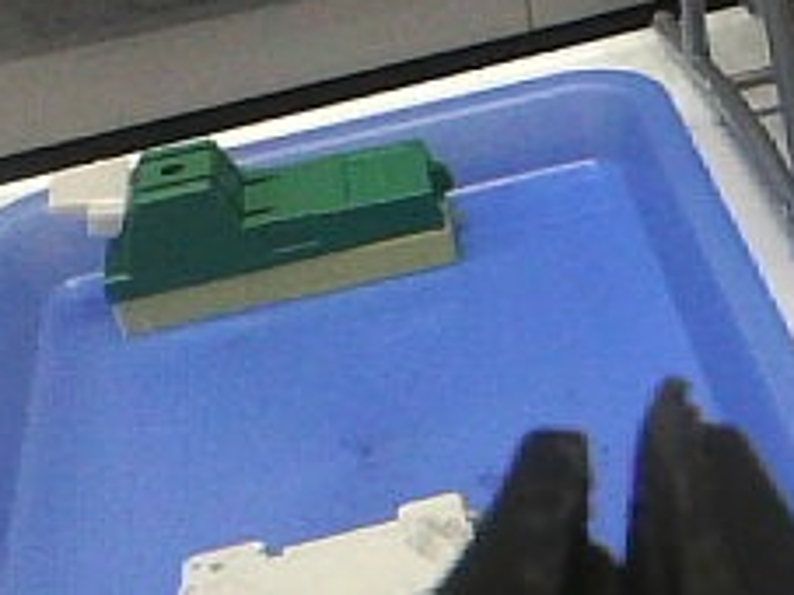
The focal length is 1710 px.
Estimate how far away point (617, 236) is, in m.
0.605
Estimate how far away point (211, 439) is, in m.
0.540
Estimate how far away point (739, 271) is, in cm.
52.8
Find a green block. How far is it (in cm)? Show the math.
Location: (222, 236)
Edge pixels: (108, 248), (448, 180)
Apparent span = √((448 - 108)² + (248 - 180)²) = 347 px
Physical span ≈ 11.7 cm
Distance = focal length · physical span / apparent span = 1710 · 11.7 / 347 = 57.7 cm
